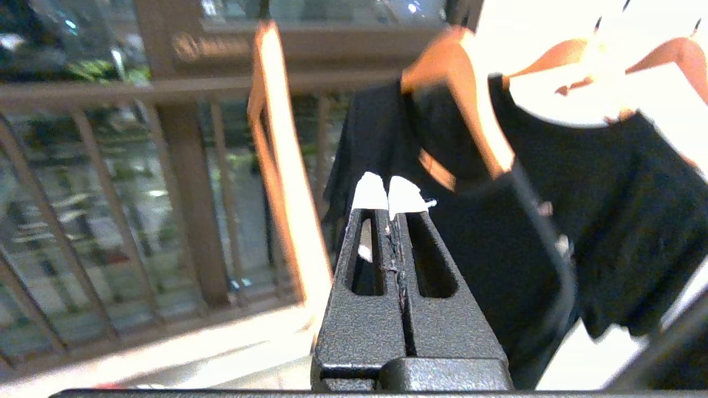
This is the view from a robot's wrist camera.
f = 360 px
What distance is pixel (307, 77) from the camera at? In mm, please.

877 mm.

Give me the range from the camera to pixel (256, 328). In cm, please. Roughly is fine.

124 cm.

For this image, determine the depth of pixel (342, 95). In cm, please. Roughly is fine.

92 cm.

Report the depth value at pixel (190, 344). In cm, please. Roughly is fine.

118 cm.

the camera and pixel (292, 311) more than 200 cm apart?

No.

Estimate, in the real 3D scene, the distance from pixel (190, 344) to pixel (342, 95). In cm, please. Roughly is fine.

95 cm.

